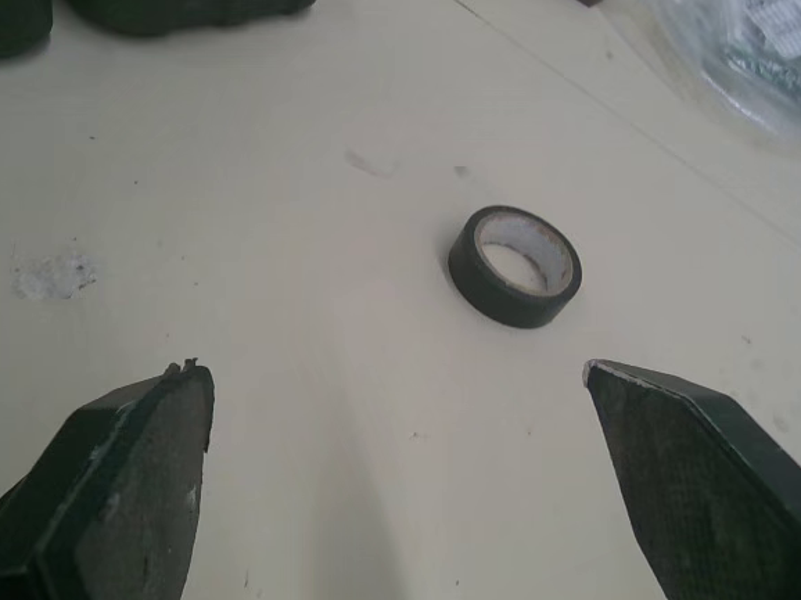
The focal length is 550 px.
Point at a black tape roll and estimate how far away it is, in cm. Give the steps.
Position in the image: (520, 306)
Opposite edges: (462, 232), (567, 302)
Size in pixels = √((567 - 462)² + (302 - 232)²) = 126 px
True size ≈ 4.6 cm
Distance = focal length · true size / size in pixels = 550 · 4.6 / 126 = 20.1 cm
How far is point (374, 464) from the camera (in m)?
0.153
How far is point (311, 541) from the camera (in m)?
0.137
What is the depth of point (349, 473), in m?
0.150
